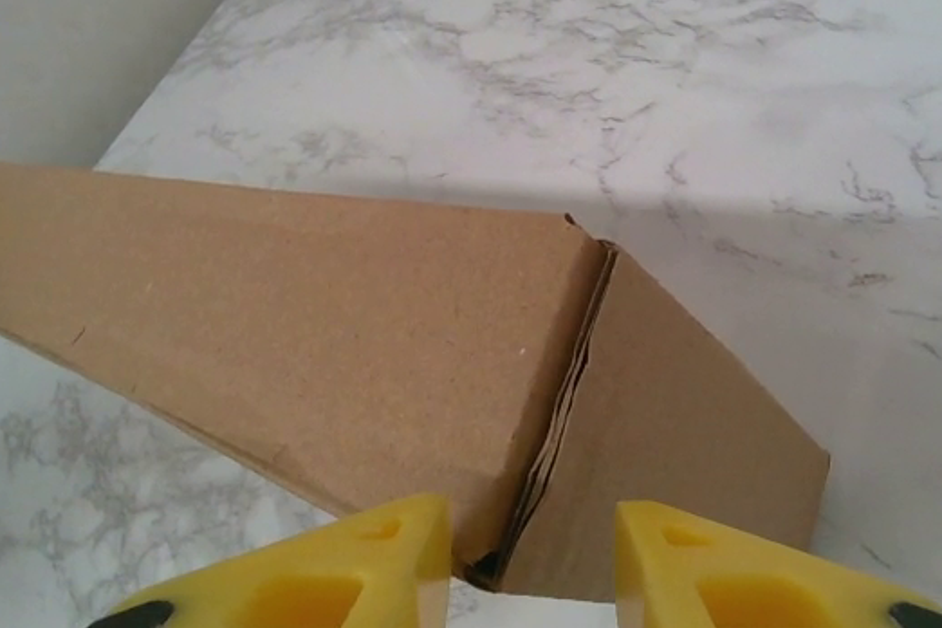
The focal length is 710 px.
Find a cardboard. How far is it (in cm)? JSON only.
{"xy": [374, 350], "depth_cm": 12.2}
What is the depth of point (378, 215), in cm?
13.7
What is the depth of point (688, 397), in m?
0.14
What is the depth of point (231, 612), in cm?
6.4
